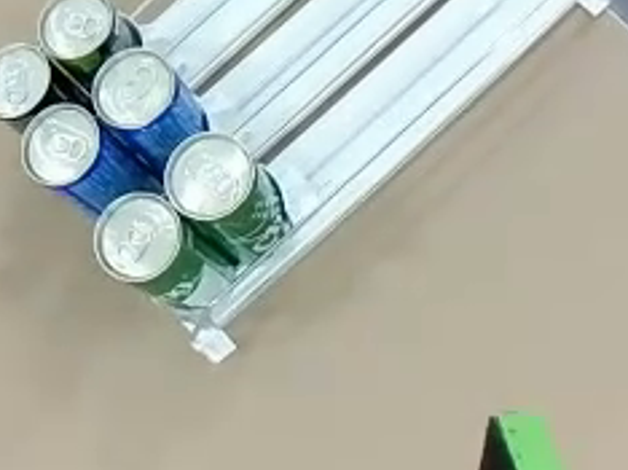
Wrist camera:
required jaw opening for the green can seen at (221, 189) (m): 0.046
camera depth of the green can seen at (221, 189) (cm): 53.5
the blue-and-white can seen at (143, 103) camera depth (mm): 564
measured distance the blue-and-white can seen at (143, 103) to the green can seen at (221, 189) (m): 0.073
